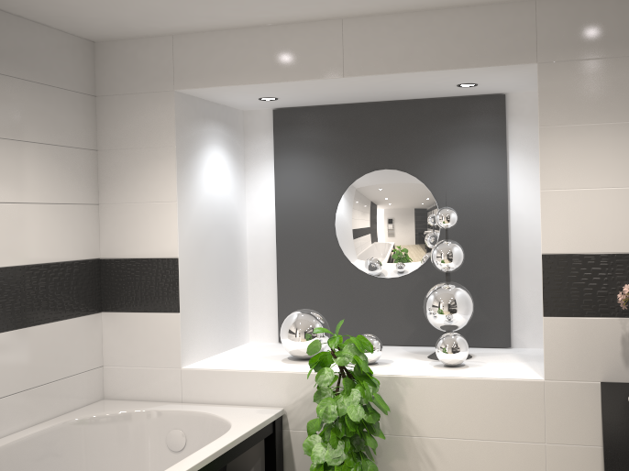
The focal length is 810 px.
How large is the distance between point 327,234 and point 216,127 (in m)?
0.88

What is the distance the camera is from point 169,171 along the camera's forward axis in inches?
163

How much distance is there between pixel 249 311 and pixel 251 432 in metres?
1.43

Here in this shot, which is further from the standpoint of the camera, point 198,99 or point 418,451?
point 198,99

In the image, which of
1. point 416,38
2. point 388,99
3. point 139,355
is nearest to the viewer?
point 416,38

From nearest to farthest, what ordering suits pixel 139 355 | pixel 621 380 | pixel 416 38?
pixel 621 380, pixel 416 38, pixel 139 355

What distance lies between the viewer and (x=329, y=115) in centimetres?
471

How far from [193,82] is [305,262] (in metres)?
1.28

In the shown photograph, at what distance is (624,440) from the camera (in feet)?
8.45

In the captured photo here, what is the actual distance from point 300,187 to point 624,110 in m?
1.98

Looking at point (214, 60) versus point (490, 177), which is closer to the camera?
point (214, 60)

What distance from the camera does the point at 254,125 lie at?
192 inches

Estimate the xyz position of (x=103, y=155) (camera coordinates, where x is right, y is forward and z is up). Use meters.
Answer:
(-1.09, 4.25, 0.42)

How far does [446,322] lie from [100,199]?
6.21ft

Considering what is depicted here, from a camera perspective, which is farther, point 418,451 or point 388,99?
point 388,99

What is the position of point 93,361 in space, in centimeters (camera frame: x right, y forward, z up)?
(-112, 420, -64)

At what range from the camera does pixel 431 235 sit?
14.8ft

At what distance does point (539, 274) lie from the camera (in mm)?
4362

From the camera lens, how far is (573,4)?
347cm

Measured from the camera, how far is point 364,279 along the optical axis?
466 centimetres

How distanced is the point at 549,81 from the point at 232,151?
6.44 ft

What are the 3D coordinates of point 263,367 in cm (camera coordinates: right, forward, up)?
(-25, 407, -66)

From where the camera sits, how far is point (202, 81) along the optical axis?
4059mm
